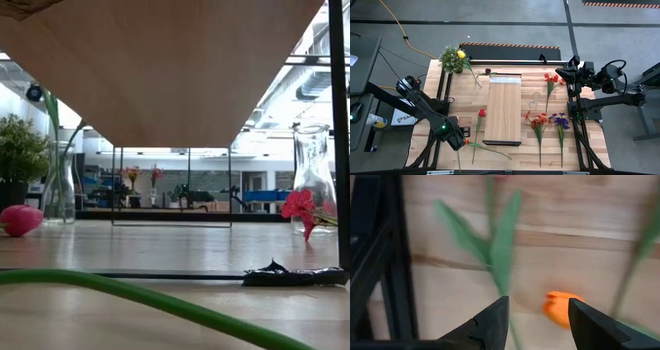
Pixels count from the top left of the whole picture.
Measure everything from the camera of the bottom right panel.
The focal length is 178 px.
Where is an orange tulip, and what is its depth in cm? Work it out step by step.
Location: (559, 306)
Endpoints: (553, 321), (568, 292)
Apparent size = √((568 − 553)² + (321 − 292)²) = 33 px
Actual size ≈ 3.4 cm
Depth = focal length × actual size / apparent size = 178 × 3.4 / 33 = 18.3 cm
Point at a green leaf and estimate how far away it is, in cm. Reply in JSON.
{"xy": [502, 246], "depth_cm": 17.3}
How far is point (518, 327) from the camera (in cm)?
20.3
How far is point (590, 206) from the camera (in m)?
0.162
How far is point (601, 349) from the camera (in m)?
0.069
